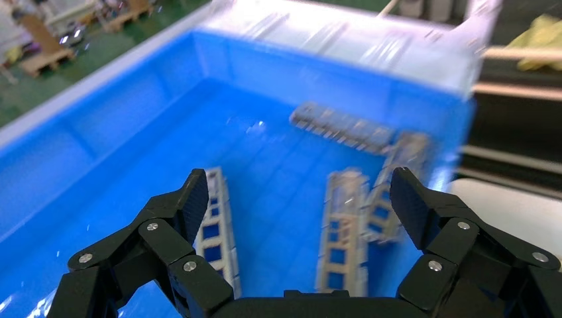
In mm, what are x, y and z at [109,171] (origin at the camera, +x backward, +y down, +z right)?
(-332, 11, -199)

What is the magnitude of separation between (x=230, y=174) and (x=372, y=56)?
0.321 m

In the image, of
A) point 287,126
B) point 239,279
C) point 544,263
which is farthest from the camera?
point 287,126

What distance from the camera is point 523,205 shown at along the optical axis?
567 millimetres

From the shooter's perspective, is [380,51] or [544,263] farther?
[380,51]

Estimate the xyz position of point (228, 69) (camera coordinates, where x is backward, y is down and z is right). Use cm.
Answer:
(-40.8, -13.1, -7.5)

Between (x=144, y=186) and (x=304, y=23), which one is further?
(x=304, y=23)

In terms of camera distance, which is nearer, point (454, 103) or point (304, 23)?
point (454, 103)

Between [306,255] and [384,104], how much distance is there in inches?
7.02

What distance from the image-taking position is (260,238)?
0.266 m

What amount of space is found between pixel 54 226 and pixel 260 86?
11.16 inches

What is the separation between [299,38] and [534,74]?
0.744 metres

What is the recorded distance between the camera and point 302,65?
334 millimetres

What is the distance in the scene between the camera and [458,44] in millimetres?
451

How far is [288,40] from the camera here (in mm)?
537

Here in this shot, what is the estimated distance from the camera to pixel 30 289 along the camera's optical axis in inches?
9.97

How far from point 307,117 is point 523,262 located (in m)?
0.278

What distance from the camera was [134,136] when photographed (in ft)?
1.207

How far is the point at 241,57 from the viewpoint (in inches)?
14.86

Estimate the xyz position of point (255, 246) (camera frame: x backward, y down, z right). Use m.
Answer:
(-0.262, 0.076, -0.024)

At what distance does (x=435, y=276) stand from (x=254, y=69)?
0.345 metres

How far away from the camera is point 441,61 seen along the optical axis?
0.436 meters

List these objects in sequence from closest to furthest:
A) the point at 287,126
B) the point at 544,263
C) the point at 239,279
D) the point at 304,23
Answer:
the point at 544,263 < the point at 239,279 < the point at 287,126 < the point at 304,23
